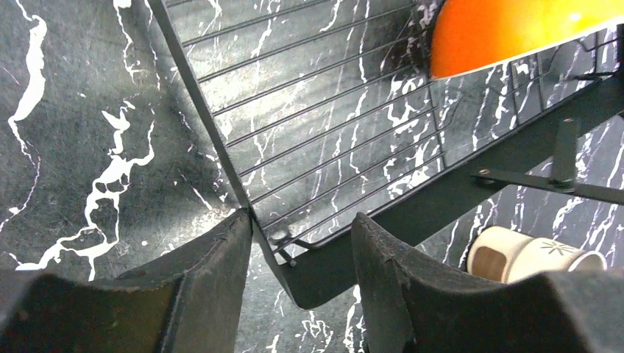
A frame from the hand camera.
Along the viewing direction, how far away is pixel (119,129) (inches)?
About 6.6 in from the camera.
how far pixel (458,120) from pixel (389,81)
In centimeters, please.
8.3 cm or so.
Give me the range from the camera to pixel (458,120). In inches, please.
It's roughly 10.8 in from the lens.
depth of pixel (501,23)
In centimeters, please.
I'd estimate 15.7 cm.
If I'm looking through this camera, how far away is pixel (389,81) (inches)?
Somewhere near 9.2 in.
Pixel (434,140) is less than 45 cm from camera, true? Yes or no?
Yes.
